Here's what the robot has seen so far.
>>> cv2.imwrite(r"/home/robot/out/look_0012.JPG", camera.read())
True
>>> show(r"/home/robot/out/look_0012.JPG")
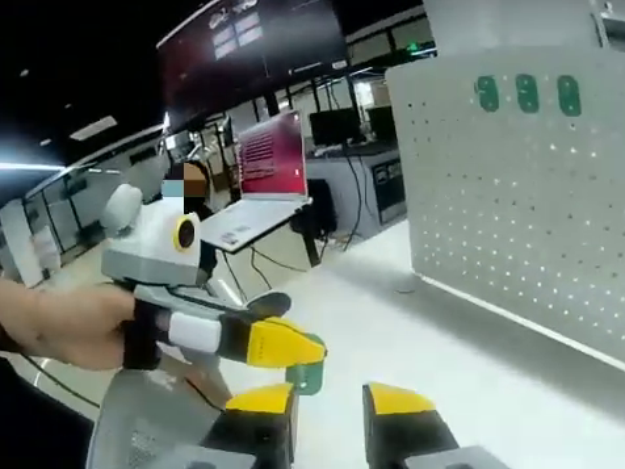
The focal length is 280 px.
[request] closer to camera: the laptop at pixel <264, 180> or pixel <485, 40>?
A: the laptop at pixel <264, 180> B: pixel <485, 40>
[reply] A
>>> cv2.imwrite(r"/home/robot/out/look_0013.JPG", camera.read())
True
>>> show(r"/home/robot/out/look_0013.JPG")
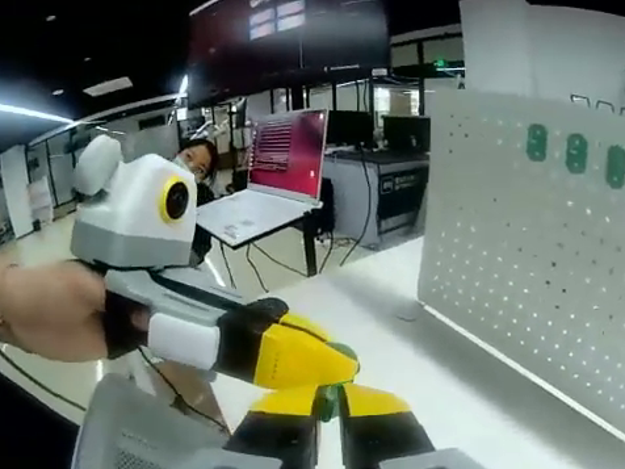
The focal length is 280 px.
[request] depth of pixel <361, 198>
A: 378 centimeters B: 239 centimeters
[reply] B
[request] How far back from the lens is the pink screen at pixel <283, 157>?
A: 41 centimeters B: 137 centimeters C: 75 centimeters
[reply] C
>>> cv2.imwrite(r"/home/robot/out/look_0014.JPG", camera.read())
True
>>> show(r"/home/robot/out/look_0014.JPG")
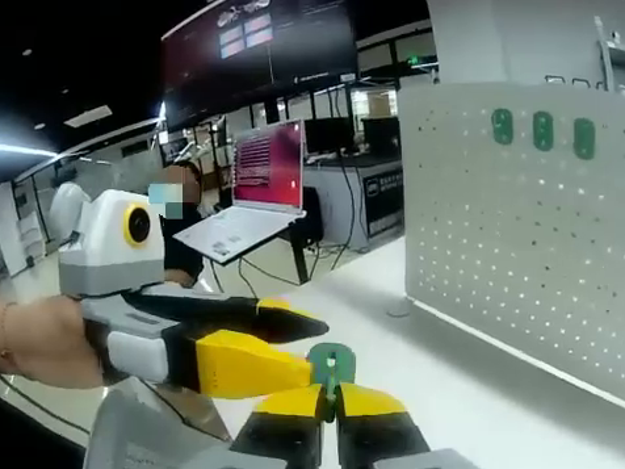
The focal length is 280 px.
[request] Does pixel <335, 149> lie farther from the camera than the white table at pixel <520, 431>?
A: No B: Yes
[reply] B
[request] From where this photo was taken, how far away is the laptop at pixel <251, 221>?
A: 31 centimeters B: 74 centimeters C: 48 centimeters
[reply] B
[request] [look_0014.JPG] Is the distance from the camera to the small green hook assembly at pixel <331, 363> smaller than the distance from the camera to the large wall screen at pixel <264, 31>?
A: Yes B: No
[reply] A
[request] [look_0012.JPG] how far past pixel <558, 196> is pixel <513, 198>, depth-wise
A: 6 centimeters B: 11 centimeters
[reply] A
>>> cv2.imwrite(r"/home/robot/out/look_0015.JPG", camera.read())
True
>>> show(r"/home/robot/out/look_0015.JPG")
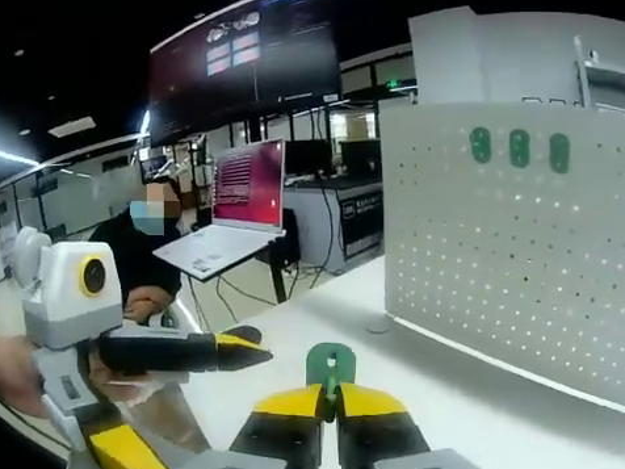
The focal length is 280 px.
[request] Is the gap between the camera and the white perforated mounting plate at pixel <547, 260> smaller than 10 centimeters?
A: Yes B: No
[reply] B
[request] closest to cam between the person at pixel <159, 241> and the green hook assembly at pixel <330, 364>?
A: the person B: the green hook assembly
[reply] B
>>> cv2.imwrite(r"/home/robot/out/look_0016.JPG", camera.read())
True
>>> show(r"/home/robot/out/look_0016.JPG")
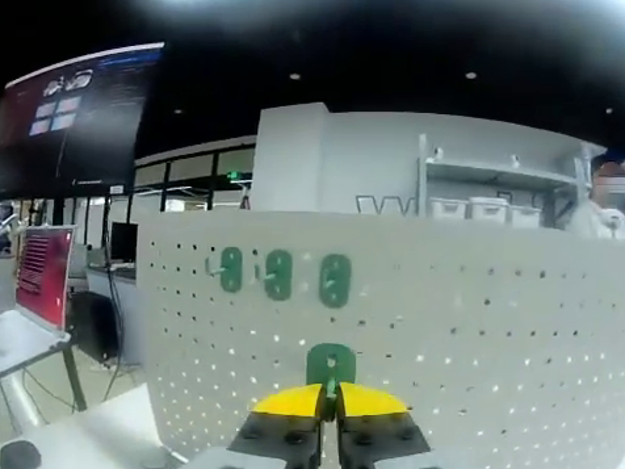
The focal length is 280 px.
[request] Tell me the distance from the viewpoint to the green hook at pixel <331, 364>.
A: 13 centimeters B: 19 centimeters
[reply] A
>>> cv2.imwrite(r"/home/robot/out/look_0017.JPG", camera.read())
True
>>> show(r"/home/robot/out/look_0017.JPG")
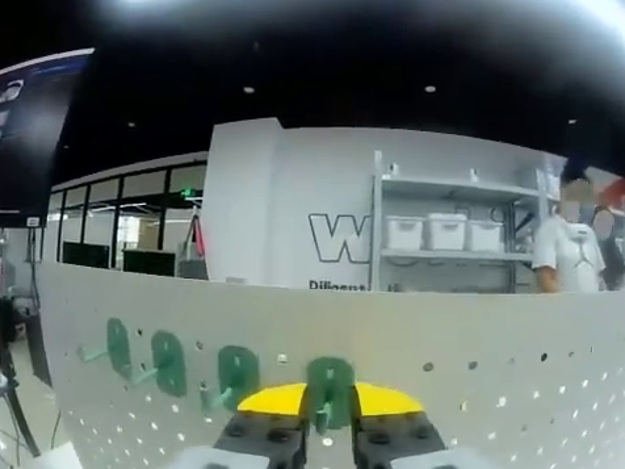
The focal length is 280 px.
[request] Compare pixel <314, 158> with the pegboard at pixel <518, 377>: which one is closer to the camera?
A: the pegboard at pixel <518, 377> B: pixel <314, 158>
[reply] A
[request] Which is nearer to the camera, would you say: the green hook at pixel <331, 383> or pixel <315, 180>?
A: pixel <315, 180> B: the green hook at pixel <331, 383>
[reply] B
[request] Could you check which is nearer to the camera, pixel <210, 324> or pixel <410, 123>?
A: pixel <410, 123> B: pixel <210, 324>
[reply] B
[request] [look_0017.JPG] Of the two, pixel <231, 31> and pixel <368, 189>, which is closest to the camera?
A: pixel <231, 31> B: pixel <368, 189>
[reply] A
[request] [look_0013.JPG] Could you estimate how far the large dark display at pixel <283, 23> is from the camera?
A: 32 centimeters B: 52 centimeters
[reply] B
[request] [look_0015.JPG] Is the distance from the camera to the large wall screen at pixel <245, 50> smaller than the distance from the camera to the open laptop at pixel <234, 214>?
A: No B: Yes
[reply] B
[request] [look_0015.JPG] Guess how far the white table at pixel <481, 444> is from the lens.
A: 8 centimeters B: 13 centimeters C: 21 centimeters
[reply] C
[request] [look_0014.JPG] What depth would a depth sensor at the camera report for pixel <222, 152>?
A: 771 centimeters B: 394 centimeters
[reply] B
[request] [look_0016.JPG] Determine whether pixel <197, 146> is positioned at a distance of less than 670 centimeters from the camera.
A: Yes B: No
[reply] A
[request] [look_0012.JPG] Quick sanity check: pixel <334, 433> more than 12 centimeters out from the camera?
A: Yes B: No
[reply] A
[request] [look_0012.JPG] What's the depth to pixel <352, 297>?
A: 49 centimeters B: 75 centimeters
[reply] A
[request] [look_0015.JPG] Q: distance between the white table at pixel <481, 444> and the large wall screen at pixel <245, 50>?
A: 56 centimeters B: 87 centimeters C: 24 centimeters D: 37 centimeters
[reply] B
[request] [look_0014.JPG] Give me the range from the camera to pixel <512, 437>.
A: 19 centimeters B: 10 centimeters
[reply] A
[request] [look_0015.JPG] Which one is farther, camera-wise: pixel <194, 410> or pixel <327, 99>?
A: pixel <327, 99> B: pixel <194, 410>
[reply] A
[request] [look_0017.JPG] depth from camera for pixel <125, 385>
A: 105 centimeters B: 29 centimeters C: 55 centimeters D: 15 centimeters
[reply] D
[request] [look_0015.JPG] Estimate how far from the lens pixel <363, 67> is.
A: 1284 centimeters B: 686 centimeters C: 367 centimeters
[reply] C
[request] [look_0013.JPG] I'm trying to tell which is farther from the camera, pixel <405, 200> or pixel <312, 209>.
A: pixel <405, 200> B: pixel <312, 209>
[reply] A
